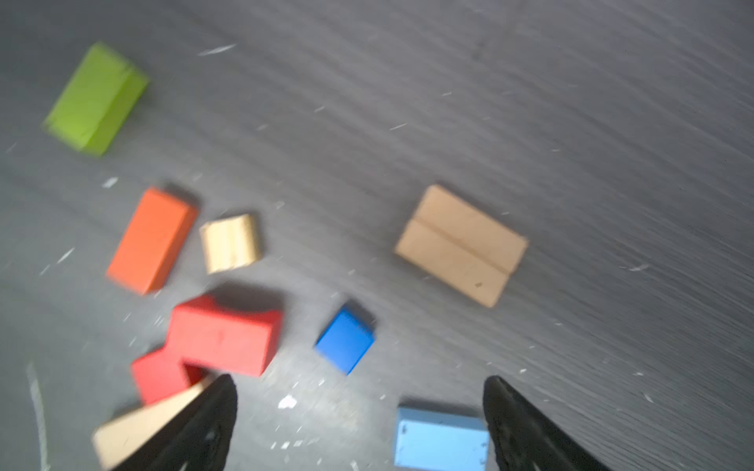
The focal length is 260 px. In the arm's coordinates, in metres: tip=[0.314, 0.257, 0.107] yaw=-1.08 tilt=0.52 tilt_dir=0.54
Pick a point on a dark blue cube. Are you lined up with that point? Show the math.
Dark blue cube: at (346, 339)
Going straight down, the gripper lands at: (365, 322)
Offset right in the picture ≈ -0.011 m
Offset up in the picture ≈ -0.009 m
Picture right, in the arm's axes = (cos(yaw), sin(yaw)) = (cos(-1.08), sin(-1.08)) = (0.471, -0.882)
Picture up, in the arm's axes = (-sin(yaw), cos(yaw)) = (0.882, 0.471)
Move = offset right × picture right + offset up × picture up = -0.011 × (0.471, -0.882) + (-0.009) × (0.882, 0.471) = (-0.013, 0.005) m
Goal = tip + move = (0.314, 0.257) + (-0.013, 0.005) = (0.301, 0.262) m
Distance to move = √((-0.013)² + 0.005²) = 0.014 m
Lined up (within 0.02 m)? 0.014 < 0.02, so yes
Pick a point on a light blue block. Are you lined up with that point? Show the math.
Light blue block: at (441, 442)
Going straight down, the gripper lands at: (365, 322)
Offset right in the picture ≈ 0.050 m
Offset up in the picture ≈ -0.073 m
Picture right, in the arm's axes = (cos(yaw), sin(yaw)) = (cos(-1.08), sin(-1.08)) = (0.471, -0.882)
Picture up, in the arm's axes = (-sin(yaw), cos(yaw)) = (0.882, 0.471)
Move = offset right × picture right + offset up × picture up = 0.050 × (0.471, -0.882) + (-0.073) × (0.882, 0.471) = (-0.041, -0.078) m
Goal = tip + move = (0.314, 0.257) + (-0.041, -0.078) = (0.273, 0.179) m
Distance to move = √((-0.041)² + (-0.078)²) = 0.088 m
Lined up (within 0.02 m)? 0.088 ≥ 0.02, so no
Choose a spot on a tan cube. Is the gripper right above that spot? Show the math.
Tan cube: at (229, 236)
Going straight down, the gripper lands at: (365, 322)
Offset right in the picture ≈ -0.089 m
Offset up in the picture ≈ 0.053 m
Picture right, in the arm's axes = (cos(yaw), sin(yaw)) = (cos(-1.08), sin(-1.08)) = (0.471, -0.882)
Picture up, in the arm's axes = (-sin(yaw), cos(yaw)) = (0.882, 0.471)
Move = offset right × picture right + offset up × picture up = -0.089 × (0.471, -0.882) + 0.053 × (0.882, 0.471) = (0.005, 0.103) m
Goal = tip + move = (0.314, 0.257) + (0.005, 0.103) = (0.319, 0.360) m
Distance to move = √(0.005² + 0.103²) = 0.103 m
Lined up (within 0.02 m)? 0.103 ≥ 0.02, so no
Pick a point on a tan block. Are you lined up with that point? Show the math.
Tan block: at (127, 432)
Going straight down, the gripper lands at: (365, 322)
Offset right in the picture ≈ -0.154 m
Offset up in the picture ≈ -0.066 m
Picture right, in the arm's axes = (cos(yaw), sin(yaw)) = (cos(-1.08), sin(-1.08)) = (0.471, -0.882)
Picture up, in the arm's axes = (-sin(yaw), cos(yaw)) = (0.882, 0.471)
Move = offset right × picture right + offset up × picture up = -0.154 × (0.471, -0.882) + (-0.066) × (0.882, 0.471) = (-0.131, 0.105) m
Goal = tip + move = (0.314, 0.257) + (-0.131, 0.105) = (0.183, 0.362) m
Distance to move = √((-0.131)² + 0.105²) = 0.168 m
Lined up (within 0.02 m)? 0.168 ≥ 0.02, so no
